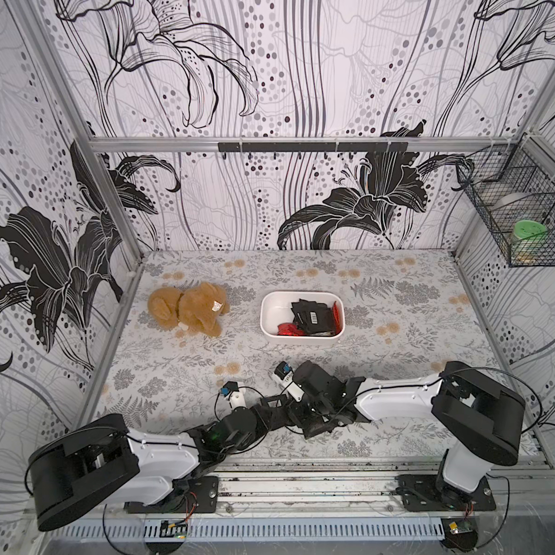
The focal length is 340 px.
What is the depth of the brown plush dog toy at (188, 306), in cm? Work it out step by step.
True span ≈ 13.3 cm
Endpoints: (183, 328), (192, 285)
Span in pixels = sqrt((192 - 183)^2 + (328 - 285)^2) = 44 px
Distance = focal length * true span / span in pixels = 340 * 13.3 / 44 = 102.8 cm
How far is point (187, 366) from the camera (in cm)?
95.9
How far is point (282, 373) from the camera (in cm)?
79.2
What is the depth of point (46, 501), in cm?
42.9
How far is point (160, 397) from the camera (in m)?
0.905
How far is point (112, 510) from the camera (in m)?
0.734
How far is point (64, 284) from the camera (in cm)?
86.2
